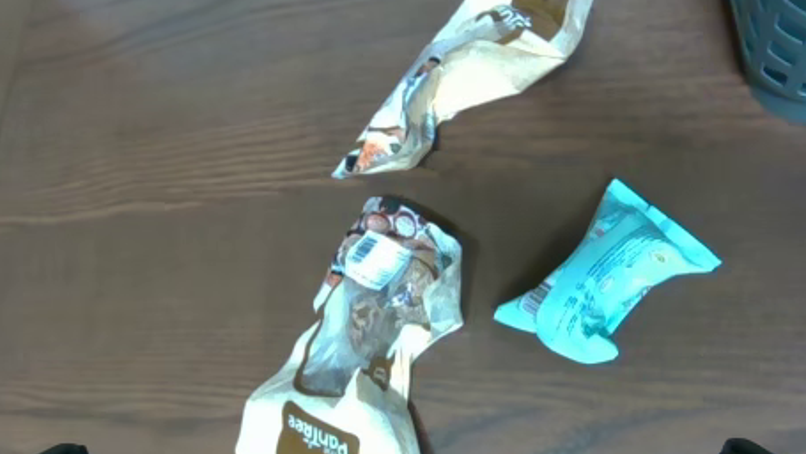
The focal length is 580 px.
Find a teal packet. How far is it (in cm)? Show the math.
Pixel: (636, 249)
Endpoints: (551, 348), (670, 218)
Apparent size = √((670 - 551)² + (348 - 218)²) = 176 px
Real size ≈ 11.5 cm
Distance from the camera = focal length × real size / apparent size = 580 × 11.5 / 176 = 37.9 cm
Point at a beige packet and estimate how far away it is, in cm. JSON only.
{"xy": [330, 440], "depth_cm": 37.7}
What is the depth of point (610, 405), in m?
0.368
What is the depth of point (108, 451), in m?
0.477
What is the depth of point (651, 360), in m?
0.368
